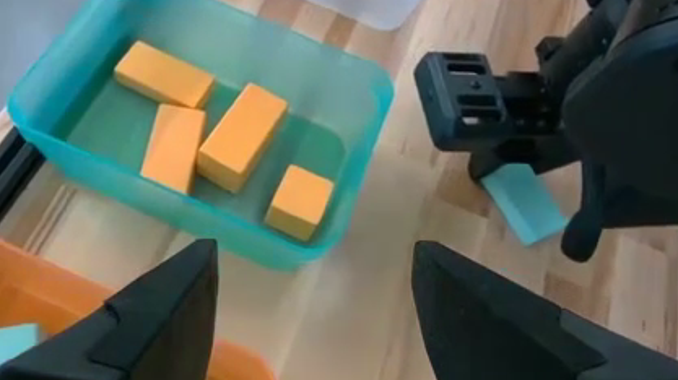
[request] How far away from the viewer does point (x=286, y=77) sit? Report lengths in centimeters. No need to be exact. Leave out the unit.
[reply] 34
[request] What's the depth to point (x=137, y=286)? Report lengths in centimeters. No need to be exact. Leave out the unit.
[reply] 8
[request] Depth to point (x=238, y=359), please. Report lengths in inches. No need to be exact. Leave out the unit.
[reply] 9
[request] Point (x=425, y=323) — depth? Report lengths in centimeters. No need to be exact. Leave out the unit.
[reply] 10
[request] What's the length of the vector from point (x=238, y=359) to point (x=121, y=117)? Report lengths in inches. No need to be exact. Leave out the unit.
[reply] 7
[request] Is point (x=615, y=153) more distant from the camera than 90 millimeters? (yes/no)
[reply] yes
